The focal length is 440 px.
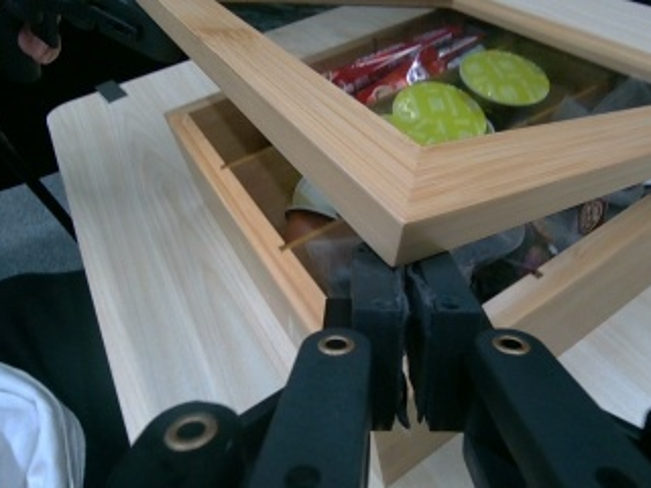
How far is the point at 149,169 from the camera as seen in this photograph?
1.209ft

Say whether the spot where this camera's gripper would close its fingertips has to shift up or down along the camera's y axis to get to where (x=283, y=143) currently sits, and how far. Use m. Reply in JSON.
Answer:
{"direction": "up", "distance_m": 0.037}

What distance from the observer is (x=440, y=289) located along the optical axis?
0.258 feet

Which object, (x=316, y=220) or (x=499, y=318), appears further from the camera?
(x=316, y=220)

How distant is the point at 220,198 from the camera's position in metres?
0.213

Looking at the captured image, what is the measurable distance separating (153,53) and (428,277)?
8.54 inches

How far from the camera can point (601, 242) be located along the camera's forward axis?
16.0 cm

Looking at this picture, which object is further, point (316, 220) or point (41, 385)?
point (41, 385)

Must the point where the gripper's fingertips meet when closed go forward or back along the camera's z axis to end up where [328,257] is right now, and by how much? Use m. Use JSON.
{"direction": "forward", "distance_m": 0.079}

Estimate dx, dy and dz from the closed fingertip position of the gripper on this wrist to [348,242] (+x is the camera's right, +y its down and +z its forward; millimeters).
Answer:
(-7, -7, 78)

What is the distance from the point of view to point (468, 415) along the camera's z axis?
0.074 meters

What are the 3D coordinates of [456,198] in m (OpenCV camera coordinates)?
(0.027, -0.010, 0.090)

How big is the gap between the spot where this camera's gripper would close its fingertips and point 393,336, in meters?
0.038

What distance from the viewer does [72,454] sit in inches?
11.45

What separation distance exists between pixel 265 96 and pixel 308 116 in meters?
0.023

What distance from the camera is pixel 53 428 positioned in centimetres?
28.0

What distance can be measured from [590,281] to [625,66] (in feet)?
0.471

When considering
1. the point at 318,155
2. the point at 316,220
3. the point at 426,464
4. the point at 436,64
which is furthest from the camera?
the point at 436,64

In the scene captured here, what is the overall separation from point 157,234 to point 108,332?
0.077 metres

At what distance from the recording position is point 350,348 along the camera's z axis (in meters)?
0.068

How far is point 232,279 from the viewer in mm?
275

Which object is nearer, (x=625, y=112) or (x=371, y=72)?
(x=625, y=112)

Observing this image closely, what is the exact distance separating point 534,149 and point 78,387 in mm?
338

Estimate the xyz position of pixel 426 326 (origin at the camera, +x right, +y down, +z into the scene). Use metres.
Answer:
(0.017, 0.014, 0.075)

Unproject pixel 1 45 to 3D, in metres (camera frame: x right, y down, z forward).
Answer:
(-0.198, -0.122, 0.285)

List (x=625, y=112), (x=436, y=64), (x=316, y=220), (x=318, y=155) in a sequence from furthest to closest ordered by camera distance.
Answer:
(x=436, y=64) → (x=316, y=220) → (x=625, y=112) → (x=318, y=155)

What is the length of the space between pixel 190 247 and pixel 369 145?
0.217 m
